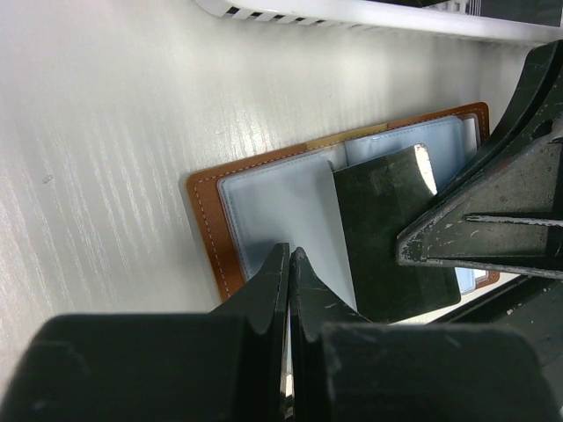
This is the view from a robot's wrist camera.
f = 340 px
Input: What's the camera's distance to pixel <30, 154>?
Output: Roughly 113 millimetres from the viewpoint.
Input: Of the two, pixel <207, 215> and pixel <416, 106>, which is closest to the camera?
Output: Pixel <207, 215> is nearer the lens.
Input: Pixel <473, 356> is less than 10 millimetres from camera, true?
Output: no
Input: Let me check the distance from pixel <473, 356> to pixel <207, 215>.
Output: roughly 120 millimetres
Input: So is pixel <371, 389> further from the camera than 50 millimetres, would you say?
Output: no
